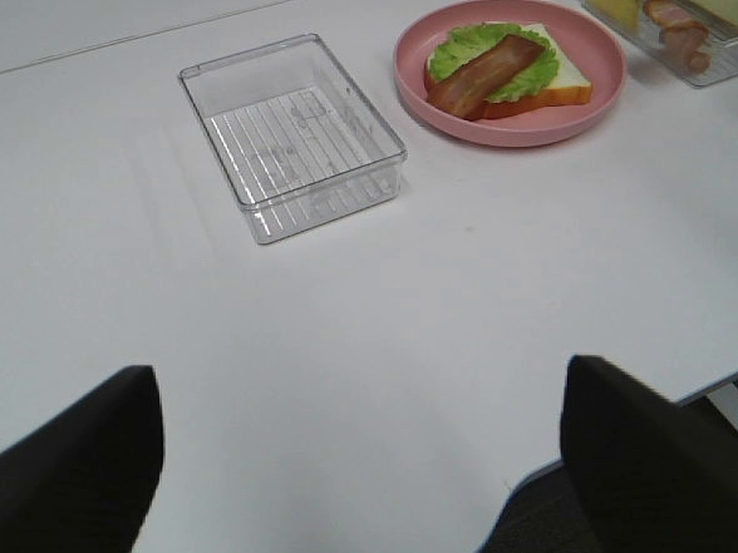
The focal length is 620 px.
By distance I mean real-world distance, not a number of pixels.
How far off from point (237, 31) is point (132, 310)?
1.198ft

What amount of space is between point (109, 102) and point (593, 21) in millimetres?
467

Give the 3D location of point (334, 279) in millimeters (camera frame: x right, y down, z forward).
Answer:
(-25, 2, 446)

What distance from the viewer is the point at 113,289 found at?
0.445 metres

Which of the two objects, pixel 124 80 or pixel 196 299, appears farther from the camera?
pixel 124 80

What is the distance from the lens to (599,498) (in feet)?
0.358

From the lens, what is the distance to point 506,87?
0.535 metres

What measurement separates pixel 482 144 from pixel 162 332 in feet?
0.995

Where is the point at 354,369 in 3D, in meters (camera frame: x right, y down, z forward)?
(-0.009, 0.059, 0.400)

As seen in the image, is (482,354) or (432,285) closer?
(482,354)

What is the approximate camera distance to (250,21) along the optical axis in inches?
26.31

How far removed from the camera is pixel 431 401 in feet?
1.264

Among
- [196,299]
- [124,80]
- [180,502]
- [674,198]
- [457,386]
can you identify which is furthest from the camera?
[124,80]

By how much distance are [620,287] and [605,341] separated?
0.158ft

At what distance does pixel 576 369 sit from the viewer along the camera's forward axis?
11.5 cm

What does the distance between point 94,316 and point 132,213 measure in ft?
0.324

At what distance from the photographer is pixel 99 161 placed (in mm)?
530

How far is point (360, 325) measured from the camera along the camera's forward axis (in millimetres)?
420

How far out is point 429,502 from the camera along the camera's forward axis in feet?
1.145

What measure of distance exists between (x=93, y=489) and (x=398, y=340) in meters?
0.325

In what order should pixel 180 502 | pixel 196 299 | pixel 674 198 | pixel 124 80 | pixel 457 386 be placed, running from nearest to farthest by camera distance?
pixel 180 502 < pixel 457 386 < pixel 196 299 < pixel 674 198 < pixel 124 80

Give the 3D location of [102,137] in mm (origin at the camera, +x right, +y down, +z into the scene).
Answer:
(-240, -126, 551)

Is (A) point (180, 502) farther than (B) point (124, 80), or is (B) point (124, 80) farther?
(B) point (124, 80)
